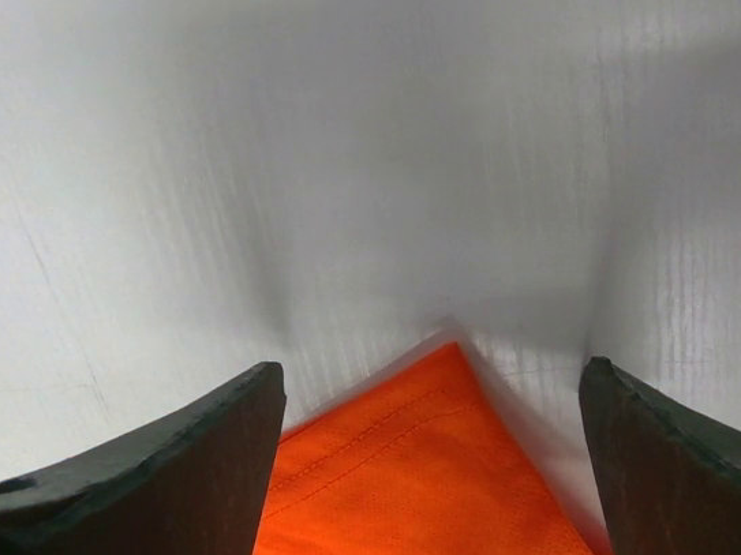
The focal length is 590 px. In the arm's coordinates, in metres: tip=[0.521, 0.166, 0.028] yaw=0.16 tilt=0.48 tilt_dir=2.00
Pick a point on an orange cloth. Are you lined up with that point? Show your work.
Orange cloth: pixel (416, 529)
Where the gripper would land: (432, 353)
Offset right in the picture ≈ -0.006 m
Offset up in the picture ≈ -0.060 m
Picture right, in the arm's axes = (cos(yaw), sin(yaw)) = (cos(0.16), sin(0.16)) = (0.987, 0.159)
Picture up, in the arm's axes = (-sin(yaw), cos(yaw)) = (-0.159, 0.987)
Move = offset right × picture right + offset up × picture up = -0.006 × (0.987, 0.159) + (-0.060) × (-0.159, 0.987) = (0.004, -0.060) m
Goal = tip + move = (0.521, 0.166) + (0.004, -0.060) = (0.525, 0.106) m
Length of the move = √(0.004² + (-0.060)²) = 0.060 m
Lined up (within 0.02 m)? 0.060 ≥ 0.02, so no
